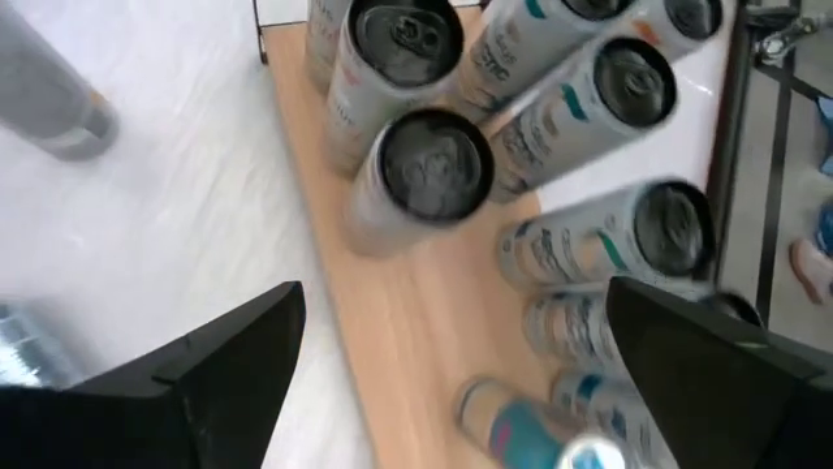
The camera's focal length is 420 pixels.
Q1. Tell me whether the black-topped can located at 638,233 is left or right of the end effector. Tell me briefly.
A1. My answer: right.

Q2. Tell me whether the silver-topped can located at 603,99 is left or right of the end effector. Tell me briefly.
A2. My answer: right.

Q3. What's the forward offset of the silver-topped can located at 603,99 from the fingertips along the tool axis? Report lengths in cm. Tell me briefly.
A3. 13.5 centimeters from the fingertips.

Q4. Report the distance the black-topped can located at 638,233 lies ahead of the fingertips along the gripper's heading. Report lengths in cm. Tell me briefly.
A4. 10.3 centimeters or so.

